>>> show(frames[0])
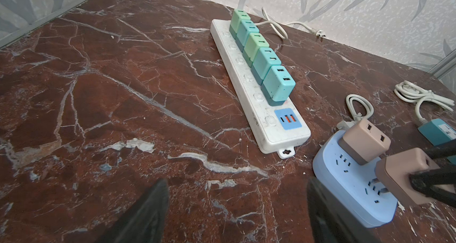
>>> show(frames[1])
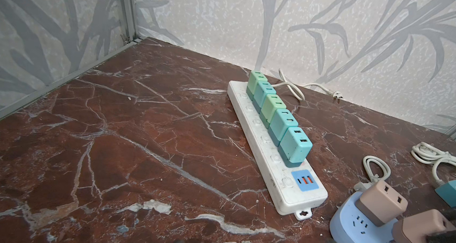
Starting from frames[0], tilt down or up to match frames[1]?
up

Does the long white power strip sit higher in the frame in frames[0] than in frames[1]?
yes

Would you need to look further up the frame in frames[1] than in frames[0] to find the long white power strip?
no

